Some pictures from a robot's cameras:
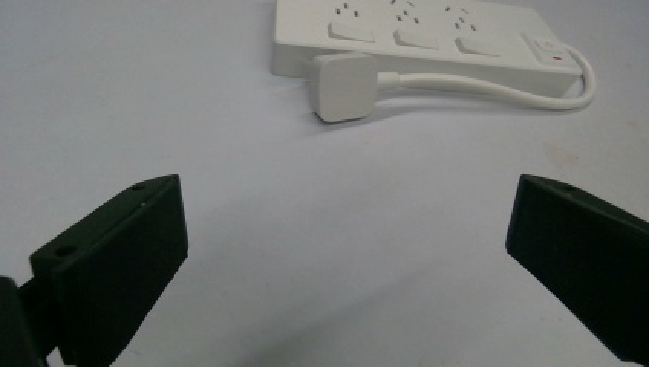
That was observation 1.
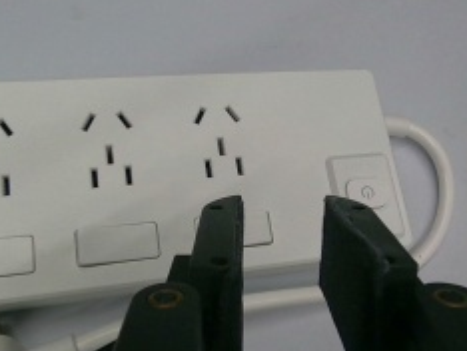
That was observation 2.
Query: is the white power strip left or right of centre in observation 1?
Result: Right
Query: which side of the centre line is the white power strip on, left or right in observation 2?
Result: Left
